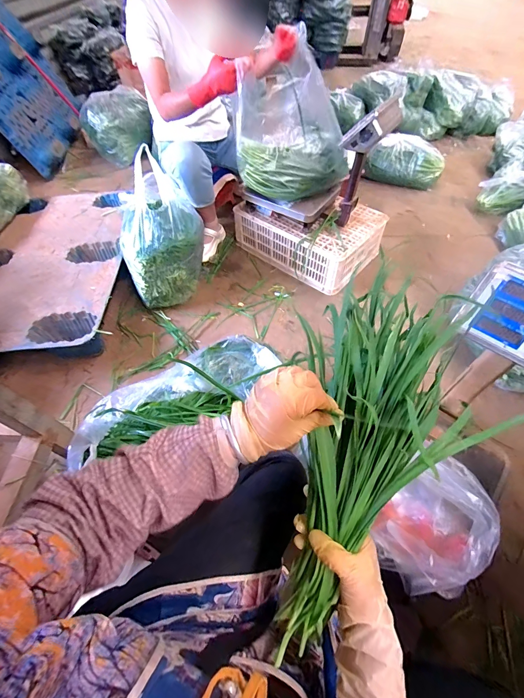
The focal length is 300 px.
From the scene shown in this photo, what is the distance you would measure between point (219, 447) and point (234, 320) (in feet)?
2.99

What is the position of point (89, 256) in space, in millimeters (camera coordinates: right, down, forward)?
(-717, -384, 1265)

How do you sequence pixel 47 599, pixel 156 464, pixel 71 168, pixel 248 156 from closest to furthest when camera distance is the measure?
pixel 47 599
pixel 156 464
pixel 248 156
pixel 71 168

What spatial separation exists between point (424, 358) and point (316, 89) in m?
1.18

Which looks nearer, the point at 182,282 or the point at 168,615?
the point at 168,615

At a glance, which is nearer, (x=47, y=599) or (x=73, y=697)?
(x=73, y=697)

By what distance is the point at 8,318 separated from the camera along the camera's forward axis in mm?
1038

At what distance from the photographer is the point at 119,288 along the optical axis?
1277mm

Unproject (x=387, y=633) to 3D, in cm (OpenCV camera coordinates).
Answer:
(12.5, 28.4, 30.3)

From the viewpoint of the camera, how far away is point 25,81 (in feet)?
6.00

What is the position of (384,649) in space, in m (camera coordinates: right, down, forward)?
(0.120, 0.293, 0.297)

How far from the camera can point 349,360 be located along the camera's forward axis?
0.37 m

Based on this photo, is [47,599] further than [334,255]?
No

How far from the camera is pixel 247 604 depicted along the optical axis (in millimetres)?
415

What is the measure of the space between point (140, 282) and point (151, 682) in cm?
106.7

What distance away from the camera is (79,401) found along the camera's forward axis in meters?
1.01

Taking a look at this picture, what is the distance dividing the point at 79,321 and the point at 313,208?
96.4cm

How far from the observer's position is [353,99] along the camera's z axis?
1852 millimetres

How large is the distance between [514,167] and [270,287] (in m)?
1.44

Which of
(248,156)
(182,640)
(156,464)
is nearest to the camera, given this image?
(156,464)

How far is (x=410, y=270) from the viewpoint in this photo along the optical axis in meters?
1.36

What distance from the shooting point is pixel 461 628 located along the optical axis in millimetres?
656

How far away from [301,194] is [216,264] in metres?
0.46
